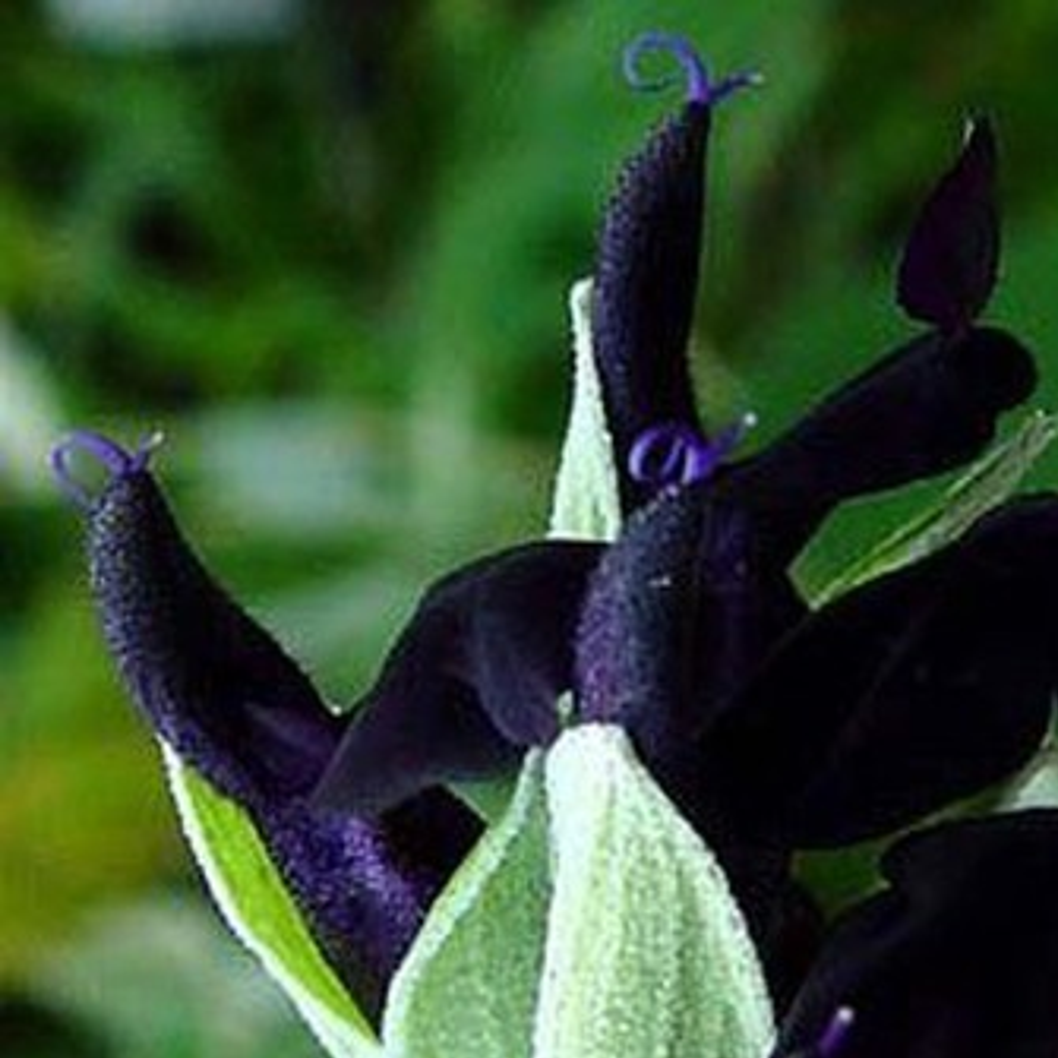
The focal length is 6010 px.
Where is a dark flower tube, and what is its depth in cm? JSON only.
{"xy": [257, 727], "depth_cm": 13.3}
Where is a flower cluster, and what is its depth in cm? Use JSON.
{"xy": [740, 731], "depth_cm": 12.9}
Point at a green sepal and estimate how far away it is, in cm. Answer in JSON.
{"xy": [418, 996], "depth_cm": 13.1}
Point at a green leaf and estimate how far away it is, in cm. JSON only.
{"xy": [630, 1021], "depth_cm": 12.9}
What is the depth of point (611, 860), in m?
0.127
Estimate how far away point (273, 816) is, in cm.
13.4
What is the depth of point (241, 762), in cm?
13.4
